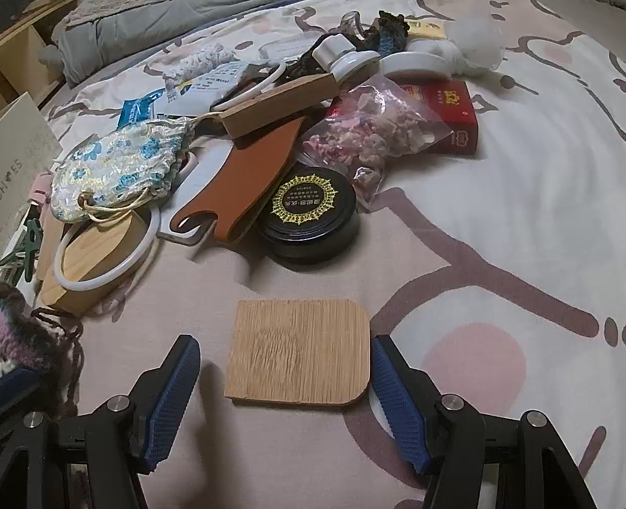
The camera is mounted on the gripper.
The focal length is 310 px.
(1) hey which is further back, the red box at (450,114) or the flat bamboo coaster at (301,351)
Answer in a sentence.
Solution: Comparing the flat bamboo coaster at (301,351) and the red box at (450,114), the more distant object is the red box.
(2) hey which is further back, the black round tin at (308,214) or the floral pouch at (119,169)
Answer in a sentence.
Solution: Comparing the floral pouch at (119,169) and the black round tin at (308,214), the more distant object is the floral pouch.
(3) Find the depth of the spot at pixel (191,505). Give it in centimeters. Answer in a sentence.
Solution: In camera coordinates, the spot at pixel (191,505) has a depth of 8.8 centimeters.
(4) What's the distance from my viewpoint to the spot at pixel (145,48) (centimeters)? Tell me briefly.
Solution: The spot at pixel (145,48) sits 56.8 centimeters from the camera.
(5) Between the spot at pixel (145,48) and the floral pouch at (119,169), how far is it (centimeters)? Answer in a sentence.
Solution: The floral pouch at (119,169) and the spot at pixel (145,48) sit about 64.6 centimeters from each other.
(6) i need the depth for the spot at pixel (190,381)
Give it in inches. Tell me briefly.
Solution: The depth of the spot at pixel (190,381) is 4.0 inches.
